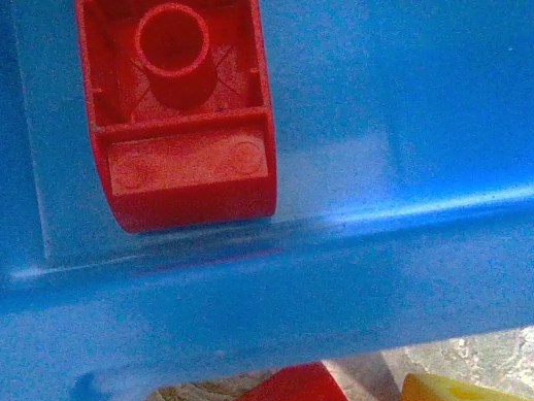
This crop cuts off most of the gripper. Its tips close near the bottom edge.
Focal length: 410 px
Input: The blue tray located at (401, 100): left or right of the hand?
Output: Relative to the gripper, the blue tray is on the right.
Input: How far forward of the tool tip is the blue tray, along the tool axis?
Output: Only counting the approach direction, the blue tray is forward of the fingertip plane by 1.1 in.
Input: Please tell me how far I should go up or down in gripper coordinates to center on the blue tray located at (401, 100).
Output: The up/down move of the end effector in its own frame that lines it up with the blue tray located at (401, 100) is 2.5 in up.
